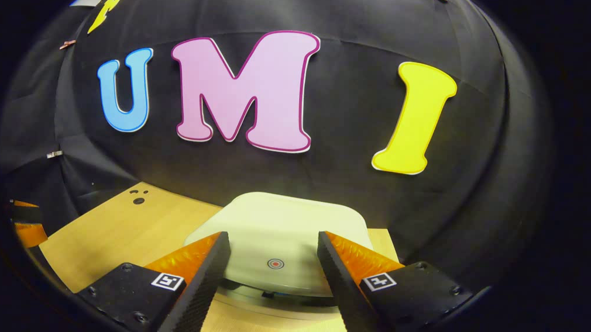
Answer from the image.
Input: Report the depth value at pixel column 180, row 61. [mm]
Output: approx. 320 millimetres
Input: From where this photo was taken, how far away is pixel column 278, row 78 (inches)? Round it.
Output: approx. 13 inches
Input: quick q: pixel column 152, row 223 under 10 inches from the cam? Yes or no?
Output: no
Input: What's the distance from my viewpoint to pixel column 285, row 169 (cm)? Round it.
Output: approx. 46 centimetres
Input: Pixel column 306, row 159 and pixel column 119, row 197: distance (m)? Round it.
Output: approx. 0.82 metres
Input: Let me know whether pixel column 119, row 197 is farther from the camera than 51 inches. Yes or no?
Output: no
